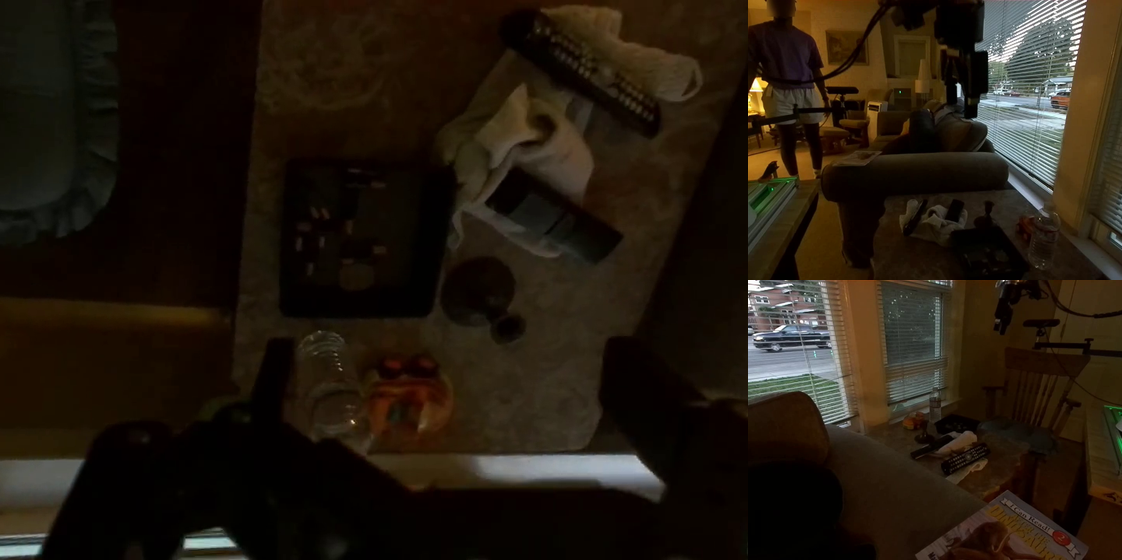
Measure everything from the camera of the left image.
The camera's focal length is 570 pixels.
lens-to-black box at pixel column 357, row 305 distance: 63.8 cm.
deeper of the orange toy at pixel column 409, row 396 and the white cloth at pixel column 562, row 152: The orange toy.
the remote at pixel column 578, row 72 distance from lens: 56.1 cm.
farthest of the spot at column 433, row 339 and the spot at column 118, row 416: The spot at column 118, row 416.
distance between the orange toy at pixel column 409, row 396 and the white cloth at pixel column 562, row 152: 33.5 cm.
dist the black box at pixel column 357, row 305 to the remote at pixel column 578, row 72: 32.3 cm.
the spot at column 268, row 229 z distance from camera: 61.3 cm.
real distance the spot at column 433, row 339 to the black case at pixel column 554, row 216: 20.9 cm.
